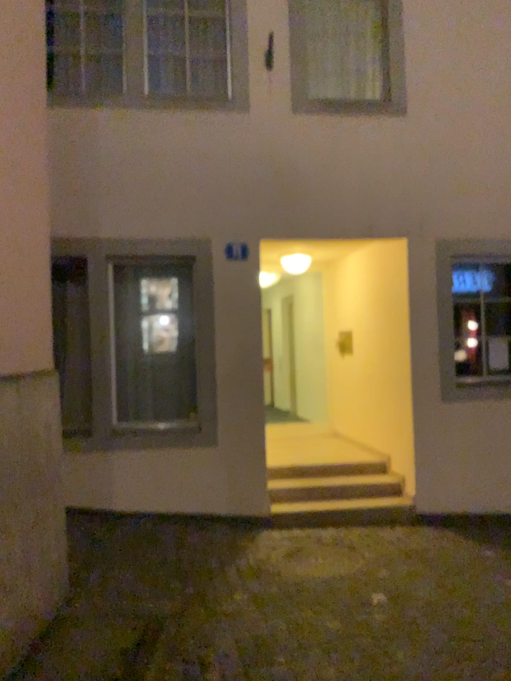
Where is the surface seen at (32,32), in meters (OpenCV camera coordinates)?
(-1.28, -1.74, 3.30)

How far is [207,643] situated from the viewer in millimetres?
3023

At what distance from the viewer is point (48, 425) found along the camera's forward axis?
3332mm

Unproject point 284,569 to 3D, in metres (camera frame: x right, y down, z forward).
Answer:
(0.22, 1.68, 4.08)

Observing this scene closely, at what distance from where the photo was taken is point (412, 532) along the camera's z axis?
4988mm

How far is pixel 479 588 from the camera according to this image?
381 centimetres

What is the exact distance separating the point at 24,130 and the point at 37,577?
2419 mm

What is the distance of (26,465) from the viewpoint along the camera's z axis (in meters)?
2.98

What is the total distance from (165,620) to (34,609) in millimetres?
724

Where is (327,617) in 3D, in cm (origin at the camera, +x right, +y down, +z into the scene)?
(42, 165, 332)

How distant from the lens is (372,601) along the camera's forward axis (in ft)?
11.6

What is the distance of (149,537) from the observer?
4672 mm

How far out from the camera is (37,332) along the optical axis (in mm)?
3154

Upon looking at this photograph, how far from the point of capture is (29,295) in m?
3.14

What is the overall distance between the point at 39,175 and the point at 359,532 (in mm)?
3794
